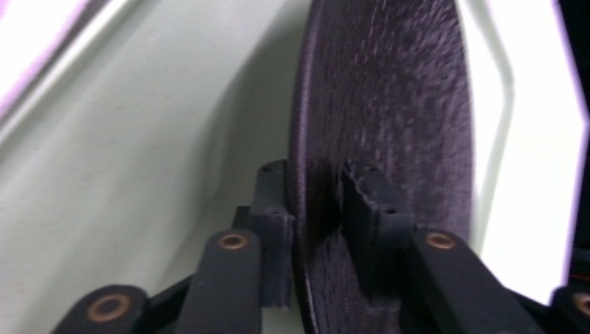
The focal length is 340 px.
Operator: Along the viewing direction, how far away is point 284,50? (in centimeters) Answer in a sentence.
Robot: It's roughly 14.5 centimetres from the lens.
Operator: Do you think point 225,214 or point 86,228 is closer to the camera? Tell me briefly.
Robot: Looks like point 86,228.
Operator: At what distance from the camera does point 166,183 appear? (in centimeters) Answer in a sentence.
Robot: It's 11.2 centimetres away.
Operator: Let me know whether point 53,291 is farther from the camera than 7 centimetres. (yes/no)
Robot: Yes.
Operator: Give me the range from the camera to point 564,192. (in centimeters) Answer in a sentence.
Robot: It's about 46.8 centimetres away.
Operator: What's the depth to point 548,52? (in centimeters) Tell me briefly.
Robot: Depth: 41.4 centimetres.
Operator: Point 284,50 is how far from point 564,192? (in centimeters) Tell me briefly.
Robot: Just about 49.9 centimetres.
